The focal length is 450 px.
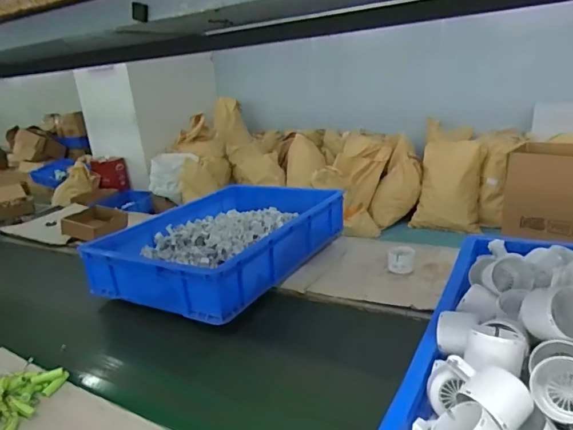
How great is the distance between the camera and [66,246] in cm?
147.8

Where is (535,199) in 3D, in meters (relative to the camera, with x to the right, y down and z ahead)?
(1.413, -0.089, 2.575)

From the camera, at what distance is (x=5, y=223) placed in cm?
161.7

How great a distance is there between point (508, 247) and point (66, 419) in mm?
784

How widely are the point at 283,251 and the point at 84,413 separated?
51.1 cm

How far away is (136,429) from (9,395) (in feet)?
0.81

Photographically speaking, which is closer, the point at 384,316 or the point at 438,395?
the point at 438,395

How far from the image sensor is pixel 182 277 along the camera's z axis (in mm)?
888

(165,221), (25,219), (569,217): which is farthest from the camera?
(569,217)

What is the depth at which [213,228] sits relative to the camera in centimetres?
120.0

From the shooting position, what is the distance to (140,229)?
1166 millimetres

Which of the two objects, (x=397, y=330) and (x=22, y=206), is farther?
(x=22, y=206)

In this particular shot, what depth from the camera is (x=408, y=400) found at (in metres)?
0.50

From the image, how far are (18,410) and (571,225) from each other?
2692 mm

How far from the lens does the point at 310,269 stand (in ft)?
3.62

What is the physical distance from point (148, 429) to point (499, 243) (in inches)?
25.08

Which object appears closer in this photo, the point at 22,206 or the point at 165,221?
the point at 165,221

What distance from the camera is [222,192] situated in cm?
137.4

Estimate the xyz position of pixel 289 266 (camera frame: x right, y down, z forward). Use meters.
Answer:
(0.007, 0.121, 1.076)

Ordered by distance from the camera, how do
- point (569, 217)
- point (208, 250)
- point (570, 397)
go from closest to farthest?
point (570, 397) < point (208, 250) < point (569, 217)

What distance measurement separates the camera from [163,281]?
932mm

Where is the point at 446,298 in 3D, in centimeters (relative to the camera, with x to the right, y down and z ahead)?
(24.2, 12.7, 68.5)

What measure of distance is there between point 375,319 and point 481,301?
29.6cm
